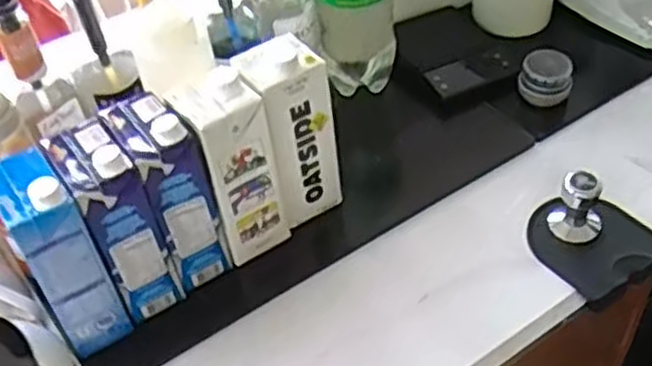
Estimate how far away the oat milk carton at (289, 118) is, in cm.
83.2
